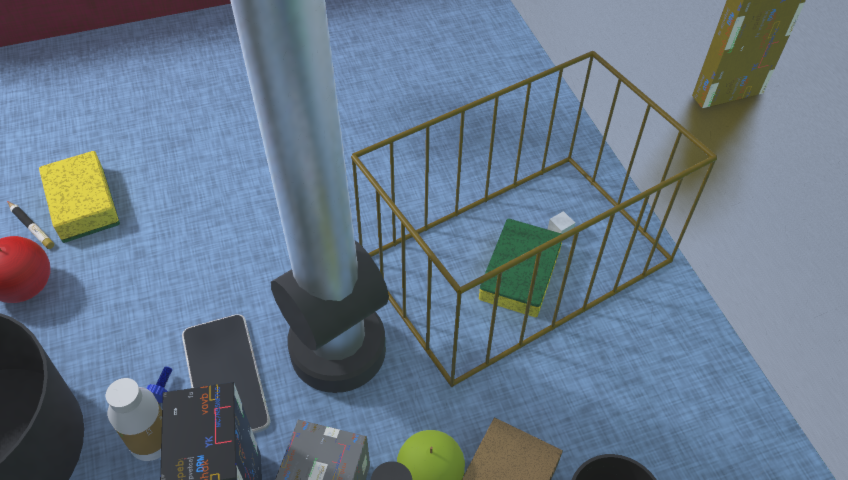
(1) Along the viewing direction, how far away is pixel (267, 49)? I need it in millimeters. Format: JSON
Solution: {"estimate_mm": 535}
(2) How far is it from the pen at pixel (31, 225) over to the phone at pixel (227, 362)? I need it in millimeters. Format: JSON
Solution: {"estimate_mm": 332}
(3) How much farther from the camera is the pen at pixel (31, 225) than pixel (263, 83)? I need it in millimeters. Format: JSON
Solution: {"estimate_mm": 426}
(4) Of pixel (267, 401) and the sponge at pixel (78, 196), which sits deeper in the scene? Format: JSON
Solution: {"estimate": "sponge at pixel (78, 196)"}
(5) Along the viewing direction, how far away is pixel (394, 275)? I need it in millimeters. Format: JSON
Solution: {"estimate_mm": 959}
